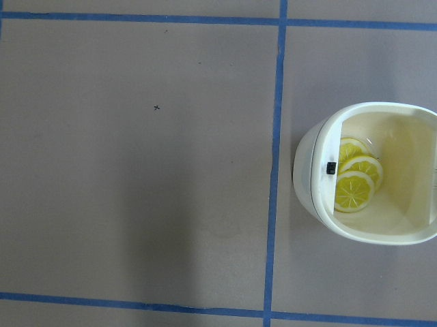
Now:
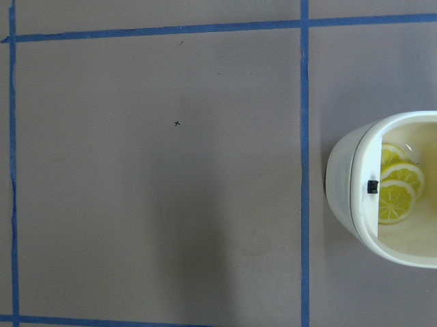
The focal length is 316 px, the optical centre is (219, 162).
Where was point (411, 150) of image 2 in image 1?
[372, 144]
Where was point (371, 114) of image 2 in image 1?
[338, 110]
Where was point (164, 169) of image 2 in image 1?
[142, 150]
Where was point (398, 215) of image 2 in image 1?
[358, 204]
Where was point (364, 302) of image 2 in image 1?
[323, 285]
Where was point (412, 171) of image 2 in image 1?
[372, 163]
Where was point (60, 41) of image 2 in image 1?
[47, 20]
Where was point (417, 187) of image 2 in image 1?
[376, 179]
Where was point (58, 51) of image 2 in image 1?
[44, 30]
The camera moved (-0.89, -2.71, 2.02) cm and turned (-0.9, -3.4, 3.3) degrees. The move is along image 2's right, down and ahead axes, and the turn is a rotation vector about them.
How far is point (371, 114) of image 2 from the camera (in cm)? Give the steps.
Same point in image 1: (338, 110)
Lens distortion: small
Corrected for the turn = (338, 110) rotated by (0.9, 3.4, -3.3) degrees = (357, 96)
Shift in y = 96 - 114 = -18 px
Pixels from centre = 96 - 162 = -66 px
Depth = (focal length * move down - pixels from centre * move ahead) / shift = (316 * (-2.71) - (-66) * 2.02) / (-18) = (-856.36 - (-133.32)) / (-18) = -723.04 / (-18) = 40.2 cm
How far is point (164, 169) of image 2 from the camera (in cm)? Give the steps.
Same point in image 1: (142, 150)
Lens distortion: small
Corrected for the turn = (142, 150) rotated by (0.9, 3.4, -3.3) degrees = (161, 149)
Shift in y = 149 - 169 = -20 px
Pixels from centre = 149 - 162 = -13 px
Depth = (focal length * move down - pixels from centre * move ahead) / shift = (316 * (-2.71) - (-13) * 2.02) / (-20) = (-856.36 - (-26.26)) / (-20) = -830.1 / (-20) = 41.5 cm
